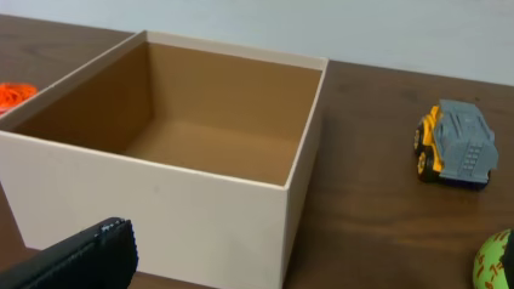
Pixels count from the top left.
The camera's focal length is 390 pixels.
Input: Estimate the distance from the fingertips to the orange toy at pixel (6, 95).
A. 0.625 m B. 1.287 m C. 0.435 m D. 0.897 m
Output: C
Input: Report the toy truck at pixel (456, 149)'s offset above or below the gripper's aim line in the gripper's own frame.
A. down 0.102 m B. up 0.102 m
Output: A
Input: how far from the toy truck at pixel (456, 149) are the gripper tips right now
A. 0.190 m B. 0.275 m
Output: B
